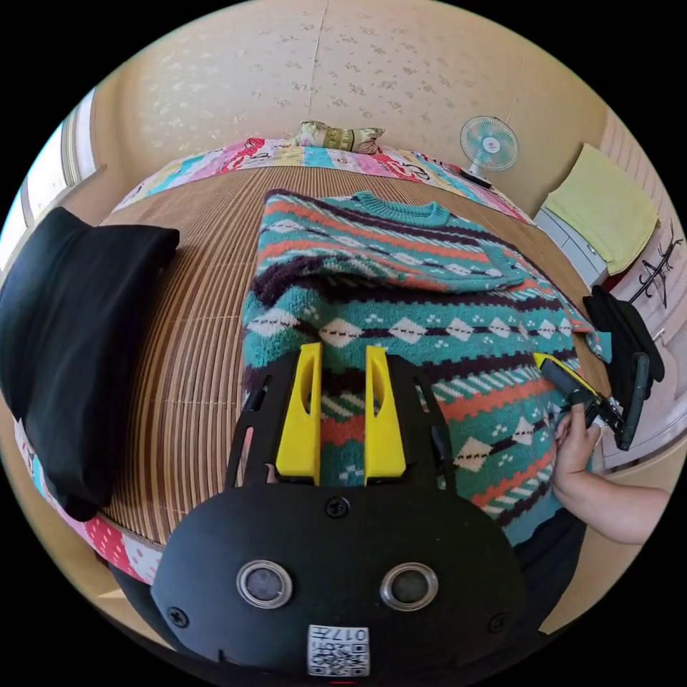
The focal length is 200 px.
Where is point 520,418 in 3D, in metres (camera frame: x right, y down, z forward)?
(0.240, 0.092, 0.209)

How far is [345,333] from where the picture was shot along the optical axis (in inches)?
9.16

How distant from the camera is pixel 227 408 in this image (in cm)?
18.9

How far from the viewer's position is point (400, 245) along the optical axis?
0.35 meters

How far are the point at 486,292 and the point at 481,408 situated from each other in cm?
23.5

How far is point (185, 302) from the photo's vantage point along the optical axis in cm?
24.1

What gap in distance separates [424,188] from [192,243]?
33.85 inches

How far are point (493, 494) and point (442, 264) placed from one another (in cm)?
37.1

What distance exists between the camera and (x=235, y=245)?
1.006 ft

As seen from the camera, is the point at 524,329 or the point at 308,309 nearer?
the point at 308,309

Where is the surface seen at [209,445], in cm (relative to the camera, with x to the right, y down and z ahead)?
(-14.2, 9.7, 16.7)

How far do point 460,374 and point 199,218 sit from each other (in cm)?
63.3

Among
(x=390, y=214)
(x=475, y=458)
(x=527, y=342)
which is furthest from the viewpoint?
(x=390, y=214)

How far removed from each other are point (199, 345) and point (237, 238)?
23.0cm

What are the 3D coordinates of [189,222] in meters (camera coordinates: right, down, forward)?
(-0.385, -0.314, 0.346)

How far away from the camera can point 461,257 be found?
362mm

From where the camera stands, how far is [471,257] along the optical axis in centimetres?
37.0

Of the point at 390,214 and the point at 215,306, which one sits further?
the point at 390,214

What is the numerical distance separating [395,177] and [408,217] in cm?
49.1

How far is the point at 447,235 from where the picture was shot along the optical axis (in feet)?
1.33

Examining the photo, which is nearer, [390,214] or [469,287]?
[469,287]

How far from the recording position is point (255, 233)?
1.084 feet

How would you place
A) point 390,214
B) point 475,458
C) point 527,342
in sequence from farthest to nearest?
point 390,214, point 527,342, point 475,458
